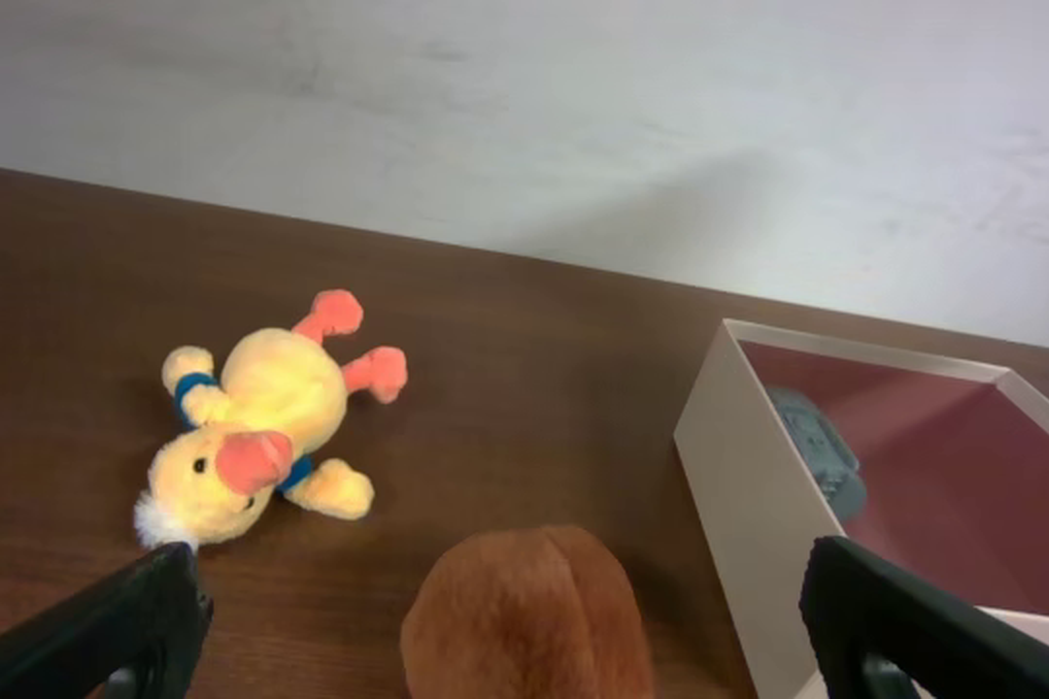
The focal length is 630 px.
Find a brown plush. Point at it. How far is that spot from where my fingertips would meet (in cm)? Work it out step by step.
Where the fingertips would meet: pixel (505, 574), depth ≈ 9.5 cm
Brown plush: pixel (523, 624), depth ≈ 18.9 cm
Forward = object depth - fingertip depth = 18.9 - 9.5 = 9.4 cm
Right of the fingertips ≈ 0.5 cm
Down from the fingertips ≈ 4.8 cm
Distance = √(forward² + right² + down²) = √(9.4² + 0.5² + 4.8²) = 10.6 cm
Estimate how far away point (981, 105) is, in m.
0.566
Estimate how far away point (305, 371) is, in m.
0.304
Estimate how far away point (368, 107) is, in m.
0.556
